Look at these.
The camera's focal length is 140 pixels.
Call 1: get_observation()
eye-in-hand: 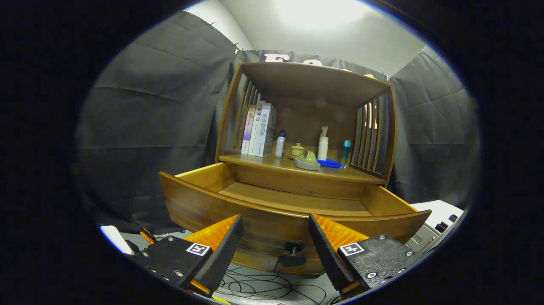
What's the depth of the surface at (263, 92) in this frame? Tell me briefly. Somewhere near 645 millimeters.
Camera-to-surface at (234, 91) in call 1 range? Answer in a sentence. I'd say 383 millimeters.
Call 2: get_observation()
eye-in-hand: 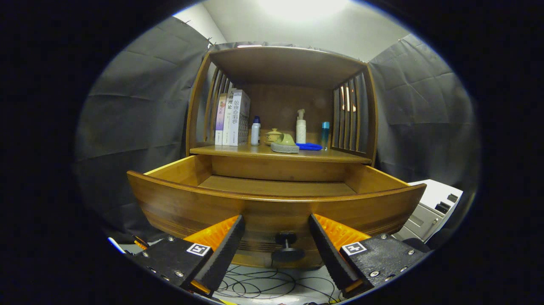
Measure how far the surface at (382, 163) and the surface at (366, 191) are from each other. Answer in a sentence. The distance is about 890 millimeters.
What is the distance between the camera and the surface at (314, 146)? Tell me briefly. 519 millimeters or so.
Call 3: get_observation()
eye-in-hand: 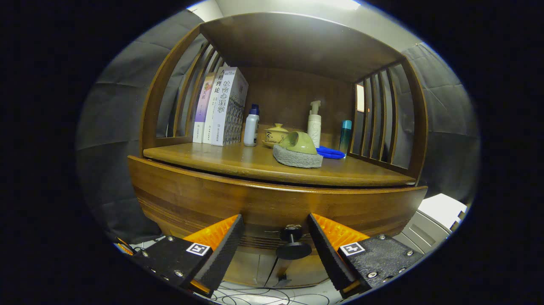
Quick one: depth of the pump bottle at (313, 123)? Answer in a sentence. I'd say 413 millimeters.
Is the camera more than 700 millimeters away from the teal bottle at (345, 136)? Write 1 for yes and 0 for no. 0
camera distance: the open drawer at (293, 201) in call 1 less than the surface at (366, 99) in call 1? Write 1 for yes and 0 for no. 1
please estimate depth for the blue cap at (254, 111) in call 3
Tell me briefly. Close to 375 millimeters.
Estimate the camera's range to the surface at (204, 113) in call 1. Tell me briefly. Maybe 908 millimeters.
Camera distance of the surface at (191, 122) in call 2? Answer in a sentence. It's roughly 321 millimeters from the lens.
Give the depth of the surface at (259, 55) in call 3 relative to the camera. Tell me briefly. Somewhere near 344 millimeters.
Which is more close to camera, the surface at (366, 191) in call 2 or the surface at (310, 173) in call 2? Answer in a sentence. I'd say the surface at (366, 191) in call 2.
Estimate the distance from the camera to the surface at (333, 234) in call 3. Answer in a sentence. It's roughly 94 millimeters from the lens.
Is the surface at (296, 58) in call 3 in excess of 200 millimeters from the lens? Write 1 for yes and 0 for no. 1
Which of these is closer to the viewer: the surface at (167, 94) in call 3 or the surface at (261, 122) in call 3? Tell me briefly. Going with the surface at (261, 122) in call 3.
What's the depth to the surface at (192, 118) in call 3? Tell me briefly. 315 millimeters from the camera.
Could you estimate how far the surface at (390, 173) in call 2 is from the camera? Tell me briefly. Roughly 868 millimeters from the viewpoint.
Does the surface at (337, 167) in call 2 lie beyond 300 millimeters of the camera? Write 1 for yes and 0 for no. 1
